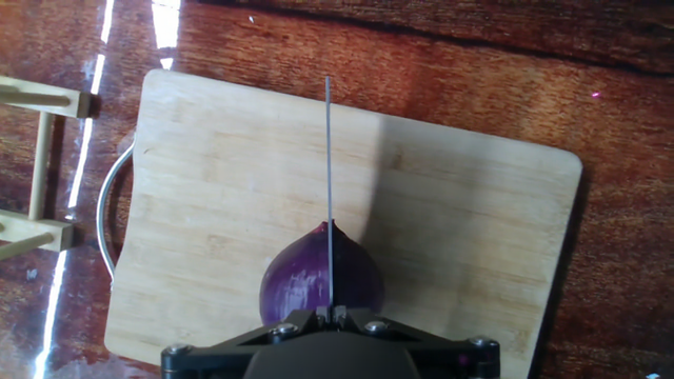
The photo places the point at column 67, row 36 at a depth of 0.39 m.
From the look of it, the point at column 101, row 96 is 0.39 m from the camera.
Relative to the camera, the point at column 309, row 112 sits at a depth of 0.36 m.
From the point at column 214, row 167 to the point at column 83, row 73 it is 0.14 m.
Straight-line distance, the point at column 349, row 205 to the point at column 528, row 124: 0.15 m.
The point at column 83, row 73 is at a depth of 0.39 m.
